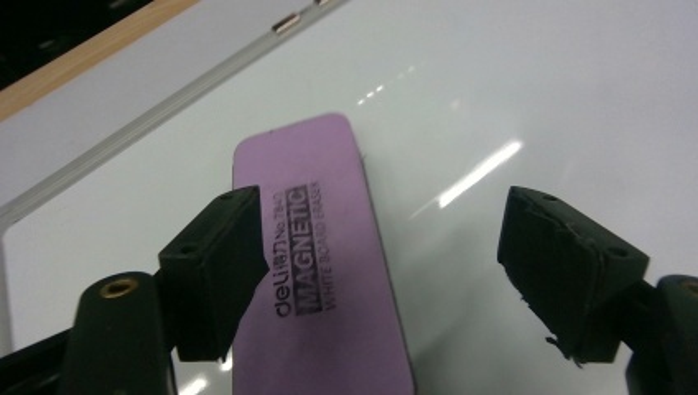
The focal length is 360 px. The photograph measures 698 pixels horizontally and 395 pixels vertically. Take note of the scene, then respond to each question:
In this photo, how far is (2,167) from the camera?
0.797 ft

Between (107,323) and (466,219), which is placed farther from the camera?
(466,219)

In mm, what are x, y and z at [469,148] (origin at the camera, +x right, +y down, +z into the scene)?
(53, -22, 156)

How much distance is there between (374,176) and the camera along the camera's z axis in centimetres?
16.0

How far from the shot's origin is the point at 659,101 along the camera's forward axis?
148 mm

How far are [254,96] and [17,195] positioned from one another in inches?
6.56

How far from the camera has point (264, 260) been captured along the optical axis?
0.315 feet

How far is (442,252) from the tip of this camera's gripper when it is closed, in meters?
0.038

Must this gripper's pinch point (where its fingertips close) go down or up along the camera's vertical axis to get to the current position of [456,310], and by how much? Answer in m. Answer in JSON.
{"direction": "down", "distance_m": 0.032}

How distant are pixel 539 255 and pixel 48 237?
230mm

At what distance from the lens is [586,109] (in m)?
0.153

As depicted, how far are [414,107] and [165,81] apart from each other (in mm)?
179

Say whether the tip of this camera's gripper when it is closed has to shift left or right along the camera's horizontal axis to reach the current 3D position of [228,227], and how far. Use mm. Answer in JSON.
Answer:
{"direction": "left", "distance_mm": 36}

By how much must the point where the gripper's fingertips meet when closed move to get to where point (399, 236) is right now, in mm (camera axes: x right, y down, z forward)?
(11, 8, 31)

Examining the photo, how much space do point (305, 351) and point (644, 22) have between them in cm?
21.0

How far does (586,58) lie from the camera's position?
0.166 meters

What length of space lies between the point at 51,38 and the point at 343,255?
77.24 inches

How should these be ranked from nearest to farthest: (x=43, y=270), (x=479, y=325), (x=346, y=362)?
(x=346, y=362) < (x=479, y=325) < (x=43, y=270)

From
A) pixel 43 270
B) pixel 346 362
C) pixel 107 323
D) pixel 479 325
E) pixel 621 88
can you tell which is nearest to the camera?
pixel 107 323

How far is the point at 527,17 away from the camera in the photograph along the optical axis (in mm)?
187

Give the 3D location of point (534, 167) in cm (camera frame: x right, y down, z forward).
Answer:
(7.6, -1.3, 14.5)

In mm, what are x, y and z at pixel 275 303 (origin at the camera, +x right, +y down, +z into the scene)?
(-19, 28, 94)

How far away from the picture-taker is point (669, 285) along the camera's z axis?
6.2 cm

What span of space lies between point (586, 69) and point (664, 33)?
3.9cm

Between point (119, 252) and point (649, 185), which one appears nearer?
point (649, 185)

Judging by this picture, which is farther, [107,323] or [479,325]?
[479,325]

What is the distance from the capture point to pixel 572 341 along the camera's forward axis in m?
0.072
